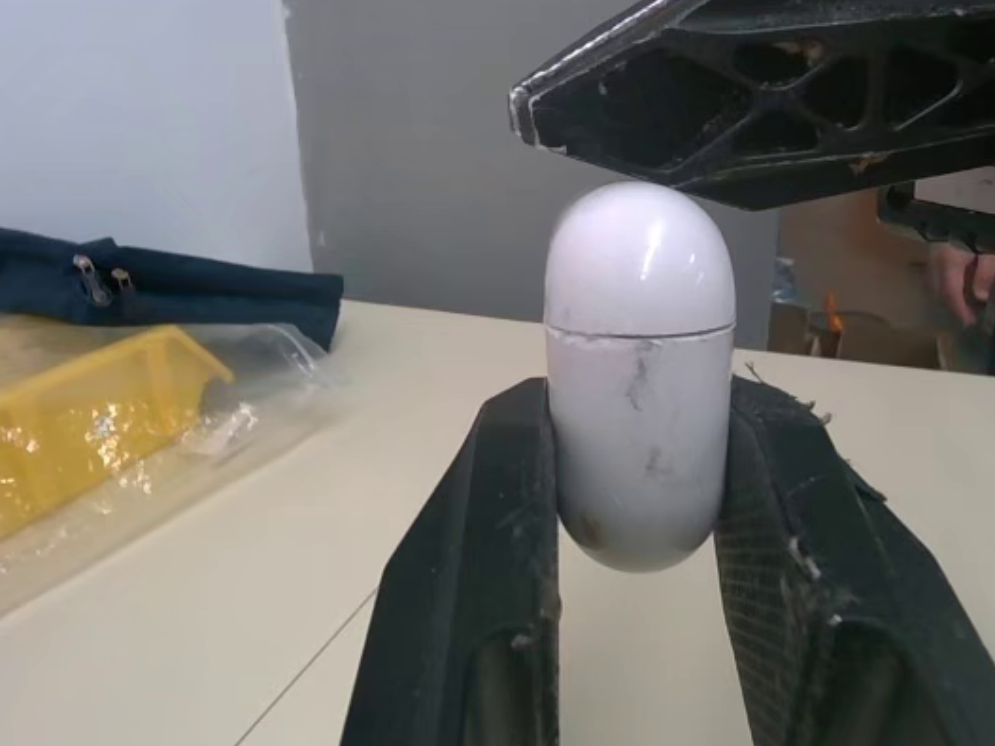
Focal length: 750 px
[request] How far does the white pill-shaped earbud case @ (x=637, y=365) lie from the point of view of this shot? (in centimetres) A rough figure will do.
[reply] about 8 centimetres
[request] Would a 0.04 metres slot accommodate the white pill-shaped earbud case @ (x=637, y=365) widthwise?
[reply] yes
